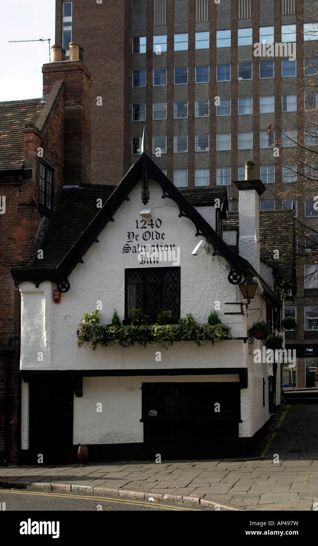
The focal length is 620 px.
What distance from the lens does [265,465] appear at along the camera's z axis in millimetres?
14039

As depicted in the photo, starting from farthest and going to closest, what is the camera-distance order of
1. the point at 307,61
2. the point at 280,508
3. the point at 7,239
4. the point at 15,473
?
the point at 307,61 → the point at 7,239 → the point at 15,473 → the point at 280,508

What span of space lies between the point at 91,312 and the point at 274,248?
10097mm

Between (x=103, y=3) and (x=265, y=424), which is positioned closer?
(x=265, y=424)

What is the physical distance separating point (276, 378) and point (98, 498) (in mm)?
16021

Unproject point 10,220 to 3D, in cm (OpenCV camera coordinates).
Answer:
(-418, -147, 1759)

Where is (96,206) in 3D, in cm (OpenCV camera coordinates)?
(-191, -205, 1923)

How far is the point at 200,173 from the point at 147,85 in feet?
31.4

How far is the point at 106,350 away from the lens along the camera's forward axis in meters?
15.9

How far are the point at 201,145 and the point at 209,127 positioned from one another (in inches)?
69.2

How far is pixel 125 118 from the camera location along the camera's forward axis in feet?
180

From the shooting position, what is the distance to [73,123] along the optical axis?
20.5 metres

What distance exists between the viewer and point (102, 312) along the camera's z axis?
16.2 meters

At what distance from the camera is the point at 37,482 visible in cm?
1324

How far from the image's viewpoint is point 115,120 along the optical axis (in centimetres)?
5459

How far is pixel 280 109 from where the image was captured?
54.4 metres

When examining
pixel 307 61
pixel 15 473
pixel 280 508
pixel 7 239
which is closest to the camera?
pixel 280 508

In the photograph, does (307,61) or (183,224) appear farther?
(307,61)

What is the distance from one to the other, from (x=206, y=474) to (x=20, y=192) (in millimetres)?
9284

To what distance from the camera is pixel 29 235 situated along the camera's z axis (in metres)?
17.4

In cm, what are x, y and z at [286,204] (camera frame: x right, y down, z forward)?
(1026, -554, 5012)

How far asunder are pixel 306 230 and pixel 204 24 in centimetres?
2663

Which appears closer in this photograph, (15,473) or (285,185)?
(15,473)
